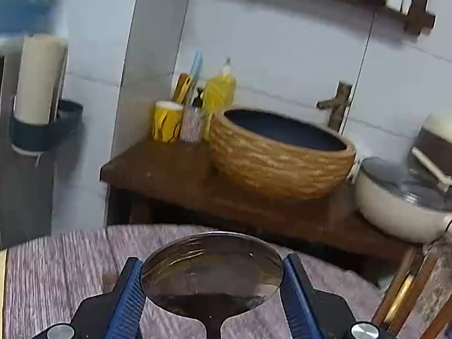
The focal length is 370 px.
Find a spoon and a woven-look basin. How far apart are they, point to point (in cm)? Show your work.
Spoon: pixel (209, 276), depth ~ 11.2 cm
Woven-look basin: pixel (279, 155), depth ~ 76.4 cm
Gap across the image ~ 15.5 cm
Depth gap = 76.4 - 11.2 = 65.2 cm
Distance = sqrt(gap across the image**2 + depth gap**2) = sqrt(15.5**2 + 65.2**2) = 67.0 cm
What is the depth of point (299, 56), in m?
1.09
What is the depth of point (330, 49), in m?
1.06
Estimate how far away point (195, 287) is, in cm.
11.1
